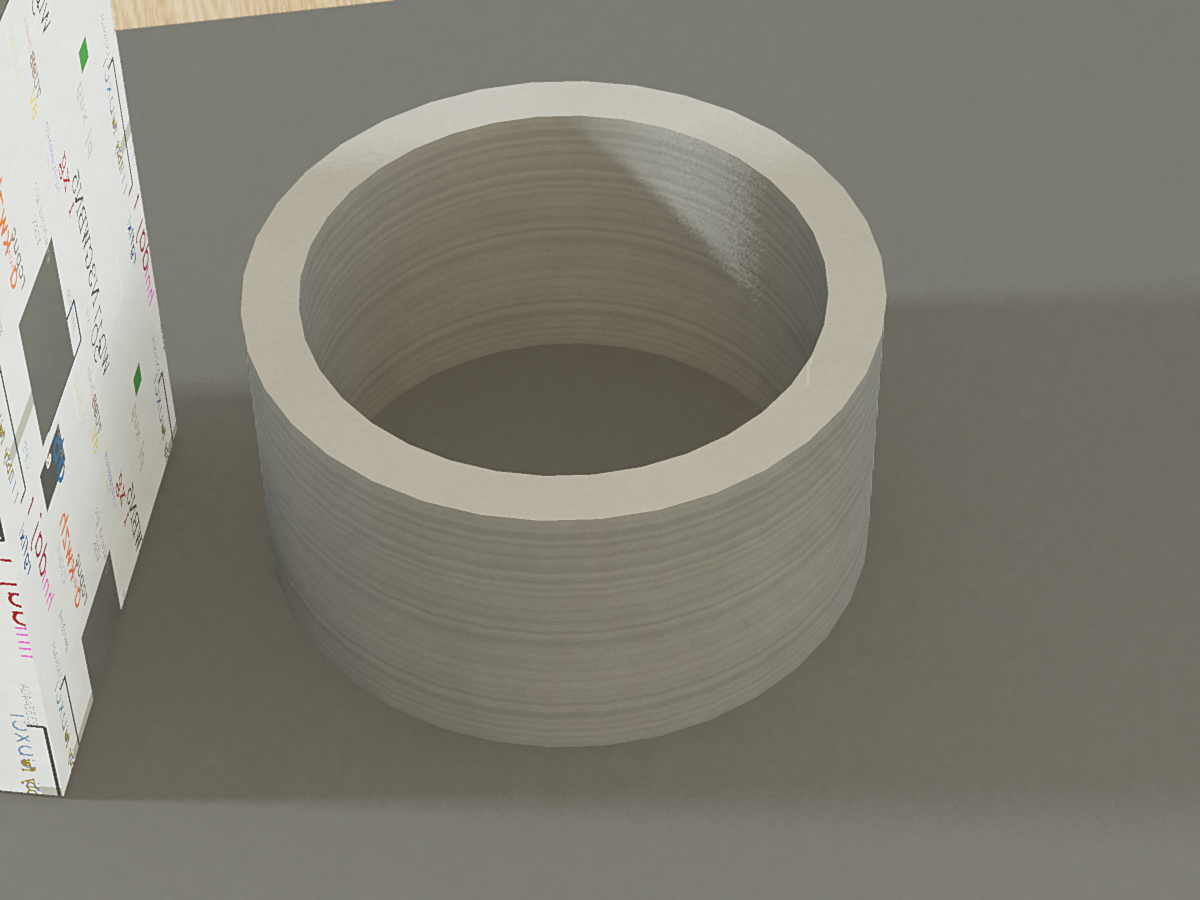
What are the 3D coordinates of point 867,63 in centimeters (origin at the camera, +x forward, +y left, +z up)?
(55.4, -4.8, 6.9)

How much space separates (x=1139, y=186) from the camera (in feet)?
1.74

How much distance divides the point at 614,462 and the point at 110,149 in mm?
97

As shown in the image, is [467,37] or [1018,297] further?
[467,37]

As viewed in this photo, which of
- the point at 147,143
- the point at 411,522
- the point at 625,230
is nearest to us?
the point at 411,522

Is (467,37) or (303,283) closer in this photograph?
(303,283)

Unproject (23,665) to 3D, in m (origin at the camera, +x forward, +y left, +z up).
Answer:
(0.419, 0.078, -0.029)

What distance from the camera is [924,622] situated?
461 mm

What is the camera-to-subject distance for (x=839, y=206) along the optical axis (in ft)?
1.49

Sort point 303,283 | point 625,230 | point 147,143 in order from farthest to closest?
point 147,143
point 625,230
point 303,283

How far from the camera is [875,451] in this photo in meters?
0.49

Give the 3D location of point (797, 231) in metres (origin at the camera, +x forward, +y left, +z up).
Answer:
(0.457, -0.029, 0.032)

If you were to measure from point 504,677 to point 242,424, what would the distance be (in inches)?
3.14

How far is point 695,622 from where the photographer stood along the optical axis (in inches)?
16.98

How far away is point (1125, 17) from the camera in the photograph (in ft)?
1.84

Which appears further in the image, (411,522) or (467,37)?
(467,37)

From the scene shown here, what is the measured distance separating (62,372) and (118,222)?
32 millimetres

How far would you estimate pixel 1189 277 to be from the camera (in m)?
0.51

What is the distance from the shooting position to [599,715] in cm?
44.0

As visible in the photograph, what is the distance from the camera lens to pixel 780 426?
0.42 metres

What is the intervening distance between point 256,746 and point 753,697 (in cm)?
7.3

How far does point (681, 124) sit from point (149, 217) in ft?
0.35

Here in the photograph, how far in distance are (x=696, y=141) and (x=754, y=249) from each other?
0.02m
